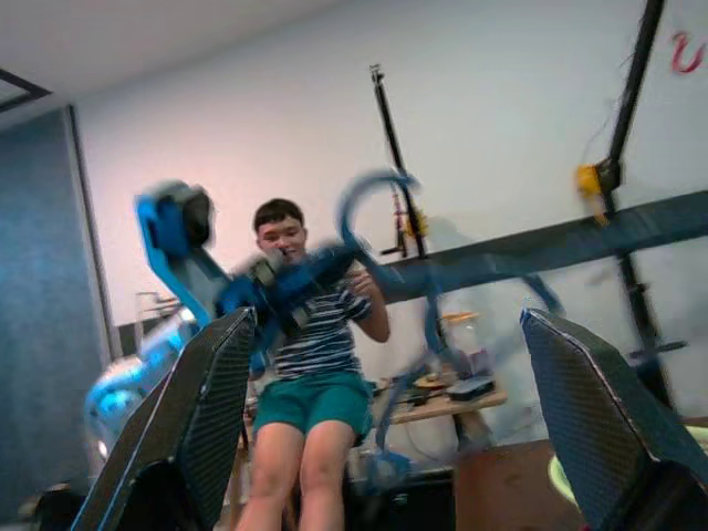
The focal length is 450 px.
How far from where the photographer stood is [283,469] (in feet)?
3.807

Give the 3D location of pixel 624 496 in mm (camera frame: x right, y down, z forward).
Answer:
(41, 36, 68)

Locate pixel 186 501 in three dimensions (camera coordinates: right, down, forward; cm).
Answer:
(-2.5, 3.7, 6.8)

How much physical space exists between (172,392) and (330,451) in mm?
1197

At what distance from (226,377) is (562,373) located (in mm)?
66

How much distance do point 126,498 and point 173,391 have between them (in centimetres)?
1.9

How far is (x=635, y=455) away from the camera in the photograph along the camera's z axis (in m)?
0.066

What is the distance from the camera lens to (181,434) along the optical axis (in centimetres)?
6.8

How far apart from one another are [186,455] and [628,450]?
6.6 cm

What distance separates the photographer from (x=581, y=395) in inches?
3.20

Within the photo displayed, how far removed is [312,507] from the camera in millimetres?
1069

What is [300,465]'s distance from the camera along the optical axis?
1.193 metres

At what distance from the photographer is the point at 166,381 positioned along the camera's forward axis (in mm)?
78

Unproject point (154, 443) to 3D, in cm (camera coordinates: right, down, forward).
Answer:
(-3.0, 2.8, 6.7)

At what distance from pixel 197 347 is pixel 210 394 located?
0.038 feet

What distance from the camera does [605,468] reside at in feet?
0.239

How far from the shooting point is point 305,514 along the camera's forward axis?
106.3 cm
